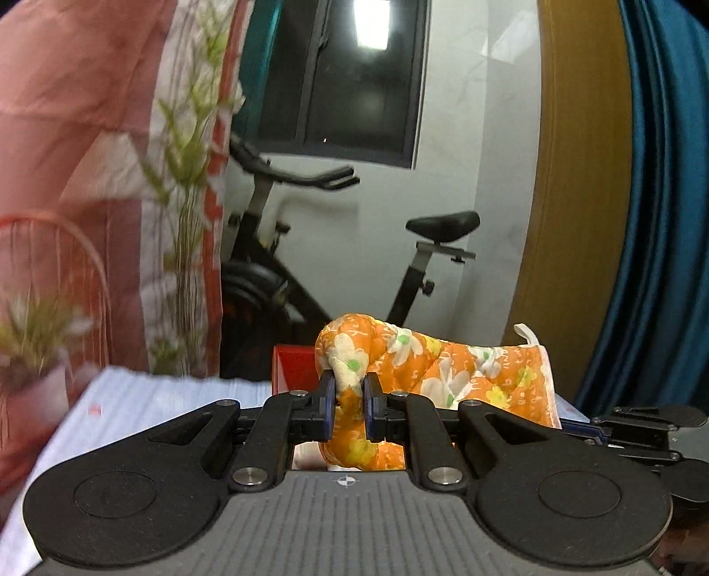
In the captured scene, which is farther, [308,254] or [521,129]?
[308,254]

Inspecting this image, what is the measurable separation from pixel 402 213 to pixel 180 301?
909mm

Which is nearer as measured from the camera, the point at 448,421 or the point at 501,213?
the point at 448,421

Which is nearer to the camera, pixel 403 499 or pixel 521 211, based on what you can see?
pixel 403 499

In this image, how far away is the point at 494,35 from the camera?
0.953 metres

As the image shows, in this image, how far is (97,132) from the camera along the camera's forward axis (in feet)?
1.250

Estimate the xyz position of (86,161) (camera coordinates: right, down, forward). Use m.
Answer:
(-0.427, -0.229, 0.377)

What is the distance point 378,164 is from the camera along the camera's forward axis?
1.267 metres

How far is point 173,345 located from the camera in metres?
0.782

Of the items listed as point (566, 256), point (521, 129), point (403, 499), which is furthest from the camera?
point (521, 129)

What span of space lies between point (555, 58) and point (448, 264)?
3.073 ft

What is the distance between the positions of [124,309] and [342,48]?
1444 millimetres

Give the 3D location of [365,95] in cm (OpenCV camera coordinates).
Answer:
(8.0, -92.6, 128.6)

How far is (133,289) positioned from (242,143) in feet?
2.311

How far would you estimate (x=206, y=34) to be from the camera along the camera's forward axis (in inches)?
22.68

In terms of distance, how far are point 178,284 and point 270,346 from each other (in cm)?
48.2

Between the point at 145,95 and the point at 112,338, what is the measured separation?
490 mm

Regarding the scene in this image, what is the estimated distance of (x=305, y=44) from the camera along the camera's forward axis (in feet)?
4.074

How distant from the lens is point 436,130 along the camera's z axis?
1197 millimetres

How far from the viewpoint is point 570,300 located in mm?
735

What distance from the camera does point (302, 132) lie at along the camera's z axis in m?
1.343

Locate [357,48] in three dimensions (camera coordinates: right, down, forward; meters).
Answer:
(0.048, -1.185, 1.223)

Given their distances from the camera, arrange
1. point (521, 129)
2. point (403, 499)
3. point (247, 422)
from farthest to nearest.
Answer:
1. point (521, 129)
2. point (247, 422)
3. point (403, 499)
